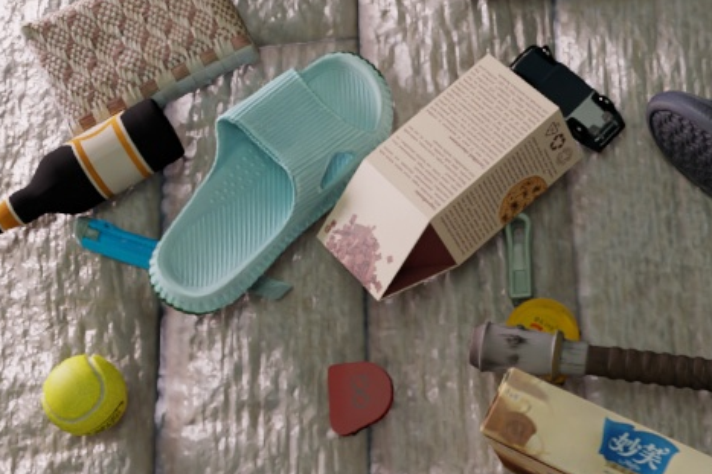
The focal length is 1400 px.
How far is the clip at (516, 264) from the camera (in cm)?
115.6
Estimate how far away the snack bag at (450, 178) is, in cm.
114.7
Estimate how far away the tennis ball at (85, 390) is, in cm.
113.2
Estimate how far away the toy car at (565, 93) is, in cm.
119.5
